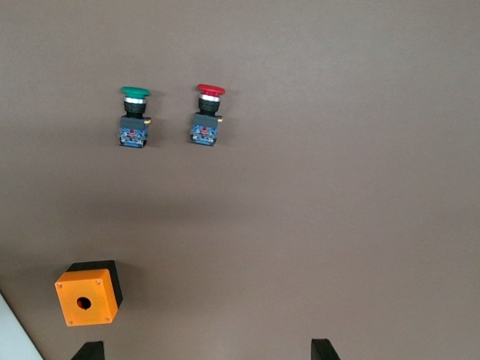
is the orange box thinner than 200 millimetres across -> Yes
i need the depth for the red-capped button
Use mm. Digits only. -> 481
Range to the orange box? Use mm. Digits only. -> 522
